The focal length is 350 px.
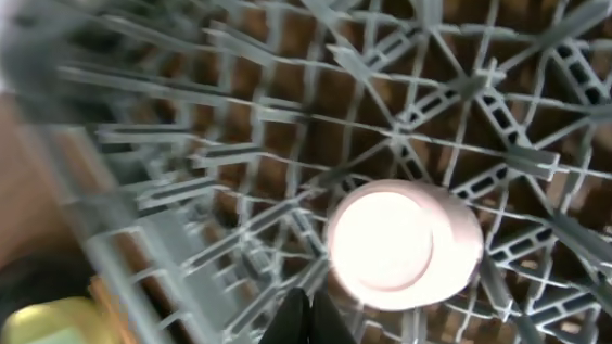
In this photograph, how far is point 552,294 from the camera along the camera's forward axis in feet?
0.78

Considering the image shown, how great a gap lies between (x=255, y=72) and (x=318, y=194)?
11.5cm

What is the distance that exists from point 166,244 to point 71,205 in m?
0.08

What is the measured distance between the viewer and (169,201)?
1.041 ft

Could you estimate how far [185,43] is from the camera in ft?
0.99

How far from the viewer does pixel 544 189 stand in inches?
9.29

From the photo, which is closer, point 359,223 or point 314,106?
point 359,223

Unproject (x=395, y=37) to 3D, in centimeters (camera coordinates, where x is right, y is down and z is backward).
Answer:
(6.6, -9.9, -25.8)

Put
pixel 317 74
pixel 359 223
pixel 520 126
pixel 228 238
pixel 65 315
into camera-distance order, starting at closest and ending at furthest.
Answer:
pixel 359 223 < pixel 520 126 < pixel 317 74 < pixel 228 238 < pixel 65 315

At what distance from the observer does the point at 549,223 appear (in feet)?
0.77

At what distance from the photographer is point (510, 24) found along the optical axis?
236 millimetres

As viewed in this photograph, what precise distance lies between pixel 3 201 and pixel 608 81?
616 millimetres

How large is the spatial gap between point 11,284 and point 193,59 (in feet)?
1.27

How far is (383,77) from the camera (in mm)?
263

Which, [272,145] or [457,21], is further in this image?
[272,145]

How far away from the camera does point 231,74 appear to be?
303mm

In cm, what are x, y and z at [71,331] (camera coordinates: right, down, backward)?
(-24.3, 16.5, -36.0)

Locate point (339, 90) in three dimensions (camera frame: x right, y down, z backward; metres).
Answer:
(0.026, -0.063, -0.275)

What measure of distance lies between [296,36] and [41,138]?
0.682ft

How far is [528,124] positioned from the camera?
0.770ft

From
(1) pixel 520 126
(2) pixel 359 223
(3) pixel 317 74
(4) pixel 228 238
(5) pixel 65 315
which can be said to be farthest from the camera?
(5) pixel 65 315

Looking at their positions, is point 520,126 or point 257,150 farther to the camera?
point 257,150

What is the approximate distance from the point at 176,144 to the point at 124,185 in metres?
0.06
